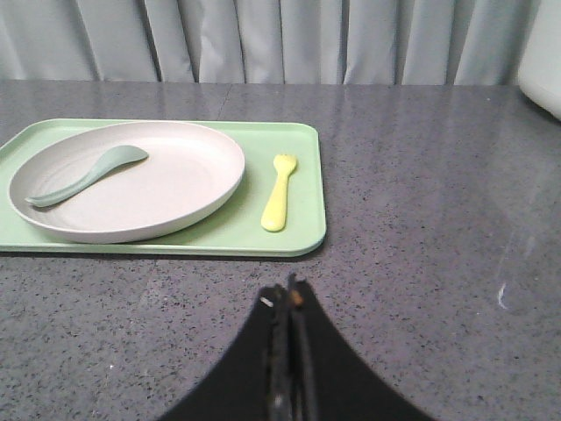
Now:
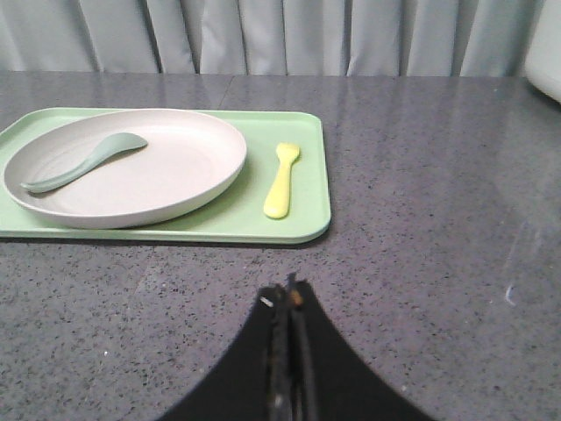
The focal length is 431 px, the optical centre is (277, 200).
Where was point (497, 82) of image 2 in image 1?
[490, 91]
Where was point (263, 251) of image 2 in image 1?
[260, 264]
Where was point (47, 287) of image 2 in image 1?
[53, 301]
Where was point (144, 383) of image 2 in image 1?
[148, 396]
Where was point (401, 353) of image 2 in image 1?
[391, 365]
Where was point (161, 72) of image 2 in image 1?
[161, 81]
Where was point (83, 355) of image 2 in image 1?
[90, 369]
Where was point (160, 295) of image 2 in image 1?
[162, 308]
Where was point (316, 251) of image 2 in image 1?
[311, 264]
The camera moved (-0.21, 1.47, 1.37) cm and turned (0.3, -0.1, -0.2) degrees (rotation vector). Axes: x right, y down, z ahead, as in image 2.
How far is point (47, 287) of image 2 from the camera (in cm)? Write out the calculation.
Same point in image 1: (53, 301)
Lens distortion: small
With the camera's turn undone = (53, 301) rotated by (-0.3, 0.1, 0.2) degrees = (53, 303)
Parallax in y = 303 - 287 = 16 px
Pixels from centre = 303 - 200 = 103 px
Depth = (focal length · move down - pixels from centre · move ahead) / parallax = (431 · 1.47 - 103 · 1.37) / 16 = (633.57 - 141.11) / 16 = 492.46 / 16 = 30.8 cm
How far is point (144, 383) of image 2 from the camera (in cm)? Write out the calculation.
Same point in image 1: (148, 396)
Lens distortion: small
With the camera's turn undone = (148, 396) rotated by (-0.3, 0.1, 0.2) degrees = (148, 398)
Parallax in y = 398 - 383 = 15 px
Pixels from centre = 398 - 200 = 198 px
Depth = (focal length · move down - pixels from centre · move ahead) / parallax = (431 · 1.47 - 198 · 1.37) / 15 = (633.57 - 271.26) / 15 = 362.31 / 15 = 24.2 cm
